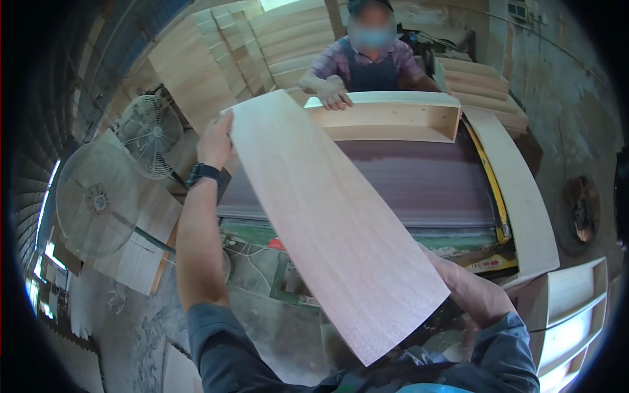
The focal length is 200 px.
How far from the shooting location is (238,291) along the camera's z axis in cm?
125.0

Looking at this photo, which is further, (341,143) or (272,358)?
(272,358)

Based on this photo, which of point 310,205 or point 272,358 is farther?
point 272,358

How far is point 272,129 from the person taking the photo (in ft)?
1.20

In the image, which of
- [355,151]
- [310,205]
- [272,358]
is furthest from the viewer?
[272,358]

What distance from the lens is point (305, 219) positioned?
0.28m

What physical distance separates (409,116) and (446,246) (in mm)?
489

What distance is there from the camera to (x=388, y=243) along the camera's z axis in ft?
0.91

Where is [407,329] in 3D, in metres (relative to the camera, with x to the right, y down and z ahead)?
(0.113, 0.176, 0.213)

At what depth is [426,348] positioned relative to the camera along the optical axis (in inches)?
17.54

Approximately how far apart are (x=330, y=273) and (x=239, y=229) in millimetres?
515

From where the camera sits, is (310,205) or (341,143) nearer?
(310,205)

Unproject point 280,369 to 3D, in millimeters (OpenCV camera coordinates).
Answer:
(-265, 1052, 888)

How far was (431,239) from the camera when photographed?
0.47 metres

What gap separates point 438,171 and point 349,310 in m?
0.54

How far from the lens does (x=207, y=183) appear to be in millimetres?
286

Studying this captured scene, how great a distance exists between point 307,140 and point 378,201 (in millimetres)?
166

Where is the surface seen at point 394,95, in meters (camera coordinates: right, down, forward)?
(0.241, -0.349, 0.592)

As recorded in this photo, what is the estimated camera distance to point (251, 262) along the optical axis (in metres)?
1.37

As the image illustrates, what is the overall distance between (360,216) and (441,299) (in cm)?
18.1

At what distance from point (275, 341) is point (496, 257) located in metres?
1.23

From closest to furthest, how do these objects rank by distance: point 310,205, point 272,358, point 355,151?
point 310,205 < point 355,151 < point 272,358

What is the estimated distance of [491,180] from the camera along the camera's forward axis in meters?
0.45
